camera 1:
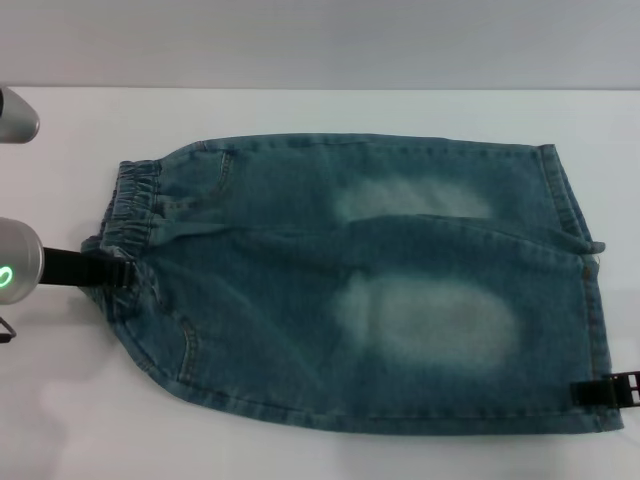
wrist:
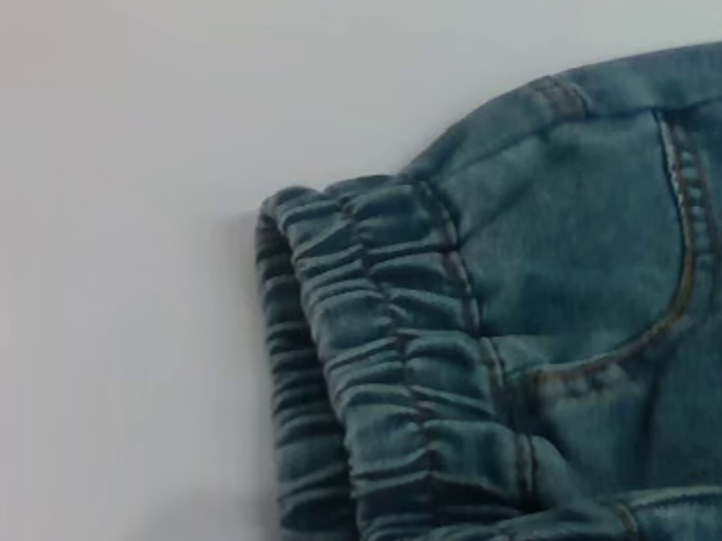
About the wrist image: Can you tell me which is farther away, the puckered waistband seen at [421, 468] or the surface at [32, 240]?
surface at [32, 240]
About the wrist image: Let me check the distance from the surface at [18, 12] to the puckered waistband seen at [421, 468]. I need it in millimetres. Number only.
185
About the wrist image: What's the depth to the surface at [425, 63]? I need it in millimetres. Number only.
354
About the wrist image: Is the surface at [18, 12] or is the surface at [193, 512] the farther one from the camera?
surface at [18, 12]
